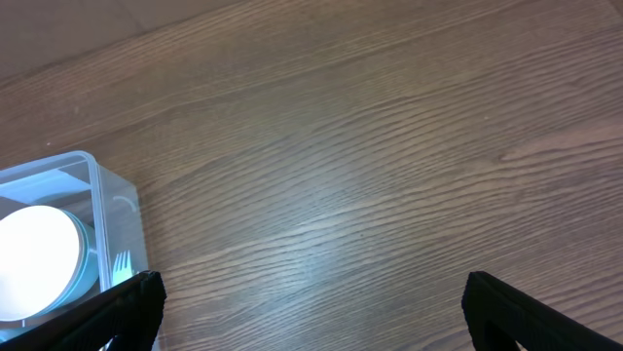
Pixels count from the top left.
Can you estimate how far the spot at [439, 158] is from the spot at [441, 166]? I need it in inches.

Roughly 0.4 in

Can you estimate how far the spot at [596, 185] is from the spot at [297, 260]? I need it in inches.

Roughly 14.6 in

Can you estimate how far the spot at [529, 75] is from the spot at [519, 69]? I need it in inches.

Roughly 0.6 in

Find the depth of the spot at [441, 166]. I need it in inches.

Roughly 15.7 in

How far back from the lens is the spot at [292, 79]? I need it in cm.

Roughly 45.8 cm

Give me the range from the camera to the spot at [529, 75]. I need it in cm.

Roughly 42.7 cm

